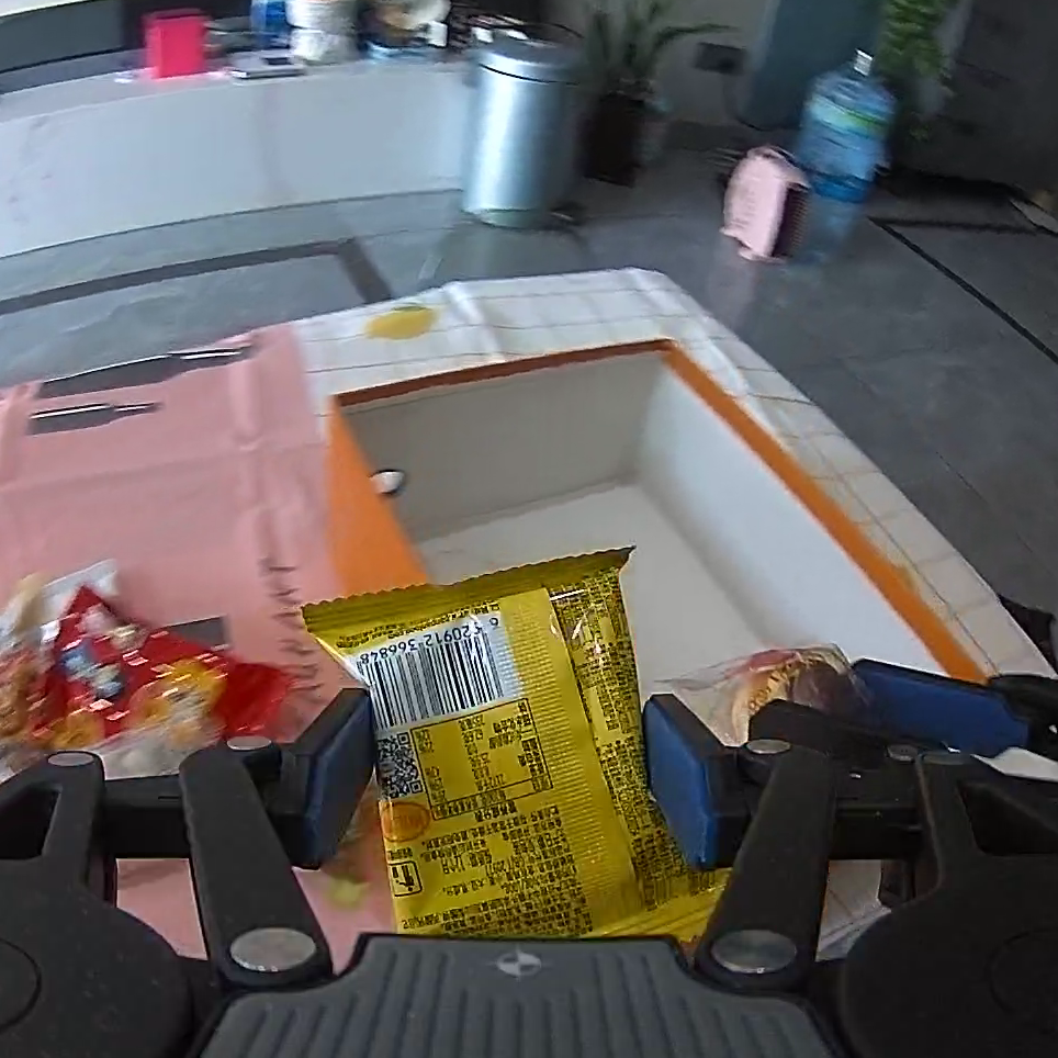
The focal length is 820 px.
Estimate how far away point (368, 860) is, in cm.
34.1
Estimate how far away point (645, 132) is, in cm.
198.7
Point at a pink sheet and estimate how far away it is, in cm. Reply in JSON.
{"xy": [205, 494], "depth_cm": 48.8}
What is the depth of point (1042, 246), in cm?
251.0
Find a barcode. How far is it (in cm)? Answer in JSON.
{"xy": [443, 673], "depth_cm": 14.2}
